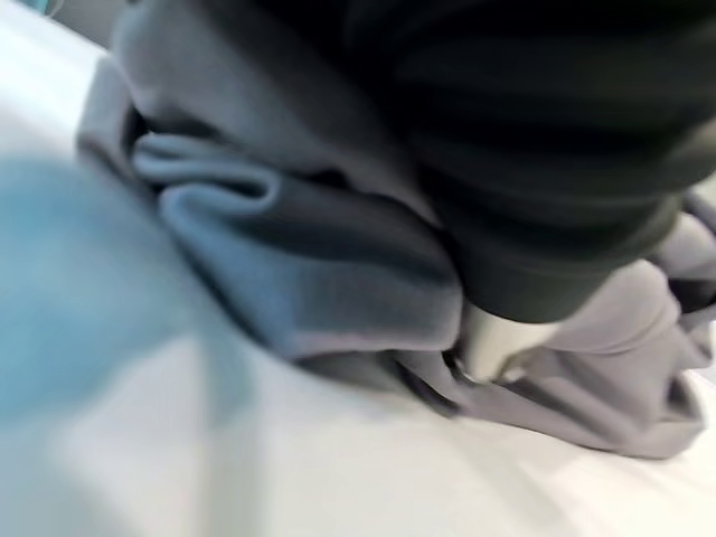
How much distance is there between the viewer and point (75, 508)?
0.076 m

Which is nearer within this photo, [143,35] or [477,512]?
[143,35]

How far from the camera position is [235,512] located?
8.6 cm

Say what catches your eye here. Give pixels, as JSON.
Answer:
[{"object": "crumpled grey garment", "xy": [314, 256]}]

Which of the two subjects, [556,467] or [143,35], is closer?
[143,35]

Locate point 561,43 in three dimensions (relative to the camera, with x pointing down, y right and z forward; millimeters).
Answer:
(-31, 25, 44)

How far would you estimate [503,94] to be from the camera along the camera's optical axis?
52 mm

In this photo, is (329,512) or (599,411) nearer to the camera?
(329,512)

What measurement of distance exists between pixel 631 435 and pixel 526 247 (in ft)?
0.407

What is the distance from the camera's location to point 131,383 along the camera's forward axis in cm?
10.0

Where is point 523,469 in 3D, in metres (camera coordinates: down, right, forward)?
(0.066, 0.058, 0.128)

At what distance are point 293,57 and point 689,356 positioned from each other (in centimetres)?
15.7

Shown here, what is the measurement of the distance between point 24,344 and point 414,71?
12.2 cm

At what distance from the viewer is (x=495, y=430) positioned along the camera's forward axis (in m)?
0.135

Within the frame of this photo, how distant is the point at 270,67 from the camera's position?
70 mm

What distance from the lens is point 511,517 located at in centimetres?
11.3

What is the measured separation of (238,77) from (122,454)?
0.093 m

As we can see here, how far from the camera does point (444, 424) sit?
0.418ft
